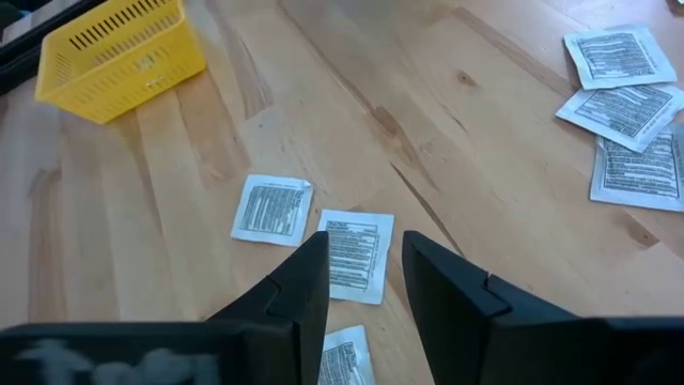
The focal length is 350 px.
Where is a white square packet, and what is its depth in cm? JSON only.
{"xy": [355, 257], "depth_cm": 21.7}
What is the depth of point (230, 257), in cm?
24.2
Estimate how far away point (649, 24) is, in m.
0.234
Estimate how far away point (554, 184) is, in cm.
20.4
